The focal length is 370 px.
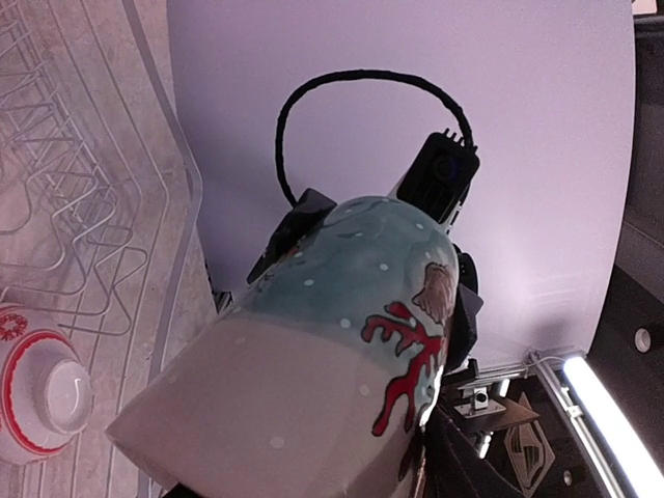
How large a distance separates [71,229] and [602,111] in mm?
907

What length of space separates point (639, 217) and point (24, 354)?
2727 mm

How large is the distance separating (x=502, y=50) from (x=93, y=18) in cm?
64.3

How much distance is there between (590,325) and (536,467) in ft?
10.564

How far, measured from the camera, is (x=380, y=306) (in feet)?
0.343

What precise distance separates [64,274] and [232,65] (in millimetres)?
467

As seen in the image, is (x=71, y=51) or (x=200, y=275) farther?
(x=200, y=275)

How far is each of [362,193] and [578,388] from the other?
0.662 metres

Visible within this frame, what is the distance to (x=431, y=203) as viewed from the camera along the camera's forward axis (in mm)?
212

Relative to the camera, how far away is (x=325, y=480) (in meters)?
0.065

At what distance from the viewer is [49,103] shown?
247 mm

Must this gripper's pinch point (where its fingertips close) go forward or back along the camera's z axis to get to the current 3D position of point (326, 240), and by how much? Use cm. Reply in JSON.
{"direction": "forward", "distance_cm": 3.1}

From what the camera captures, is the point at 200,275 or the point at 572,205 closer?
the point at 200,275

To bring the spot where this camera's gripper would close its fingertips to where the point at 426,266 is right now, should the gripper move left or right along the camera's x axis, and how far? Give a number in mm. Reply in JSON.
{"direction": "right", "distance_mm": 31}

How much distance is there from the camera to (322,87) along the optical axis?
23.25 inches

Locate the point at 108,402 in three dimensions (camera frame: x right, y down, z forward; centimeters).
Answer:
(-23.7, 16.0, 31.3)

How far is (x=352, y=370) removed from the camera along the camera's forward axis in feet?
0.288

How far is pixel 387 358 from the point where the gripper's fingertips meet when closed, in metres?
0.025

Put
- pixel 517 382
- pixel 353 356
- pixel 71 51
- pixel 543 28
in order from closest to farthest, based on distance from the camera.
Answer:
pixel 353 356
pixel 71 51
pixel 543 28
pixel 517 382

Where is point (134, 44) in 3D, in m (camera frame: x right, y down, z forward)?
(-0.264, -0.273, 0.384)

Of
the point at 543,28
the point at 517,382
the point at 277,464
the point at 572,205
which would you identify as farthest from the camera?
the point at 517,382

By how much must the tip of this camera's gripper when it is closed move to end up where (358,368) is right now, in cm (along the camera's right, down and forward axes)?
(0.5, -2.1, -0.5)

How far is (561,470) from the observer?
2.502m

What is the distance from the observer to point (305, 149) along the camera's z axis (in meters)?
0.637

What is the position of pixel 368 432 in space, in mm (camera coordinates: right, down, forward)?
(8, 43, 80)

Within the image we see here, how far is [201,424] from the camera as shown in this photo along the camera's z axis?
6.5 centimetres
